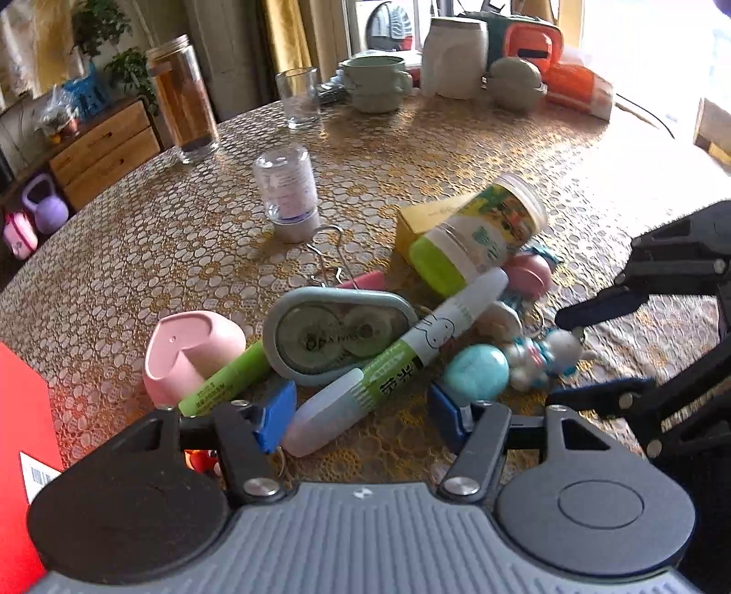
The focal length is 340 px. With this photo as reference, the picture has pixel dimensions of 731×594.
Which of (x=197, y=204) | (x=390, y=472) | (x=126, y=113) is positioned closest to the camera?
(x=390, y=472)

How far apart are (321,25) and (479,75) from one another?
4.436 ft

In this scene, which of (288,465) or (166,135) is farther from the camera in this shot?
(166,135)

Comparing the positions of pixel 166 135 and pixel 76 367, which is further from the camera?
pixel 166 135

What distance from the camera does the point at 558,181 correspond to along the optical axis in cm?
28.5

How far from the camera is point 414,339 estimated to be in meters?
0.153

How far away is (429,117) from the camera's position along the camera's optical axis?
0.395m

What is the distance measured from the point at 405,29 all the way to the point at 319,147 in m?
2.156

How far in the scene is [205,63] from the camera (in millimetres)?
1256

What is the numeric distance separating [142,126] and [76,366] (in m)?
1.471

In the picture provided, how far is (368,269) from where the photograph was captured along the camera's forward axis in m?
0.226

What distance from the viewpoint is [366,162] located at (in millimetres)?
322

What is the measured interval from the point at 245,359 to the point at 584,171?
0.377 m

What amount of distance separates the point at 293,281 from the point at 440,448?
5.58 inches

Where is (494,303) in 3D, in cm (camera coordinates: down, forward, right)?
(0.0, 16.1, 6.5)

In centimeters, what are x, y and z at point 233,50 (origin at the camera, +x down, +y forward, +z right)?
(-121.9, 122.0, -62.2)

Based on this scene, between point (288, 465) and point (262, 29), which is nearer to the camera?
point (288, 465)

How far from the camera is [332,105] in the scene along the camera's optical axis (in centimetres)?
45.4

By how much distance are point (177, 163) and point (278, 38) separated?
127.3cm

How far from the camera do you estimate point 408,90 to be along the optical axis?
381 mm

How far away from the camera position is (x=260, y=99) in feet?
4.791

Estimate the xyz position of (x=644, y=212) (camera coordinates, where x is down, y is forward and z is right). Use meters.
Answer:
(-0.094, 0.253, 0.288)

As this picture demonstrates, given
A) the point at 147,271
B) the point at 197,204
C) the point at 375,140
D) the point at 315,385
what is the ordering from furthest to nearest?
the point at 375,140 > the point at 197,204 > the point at 147,271 > the point at 315,385
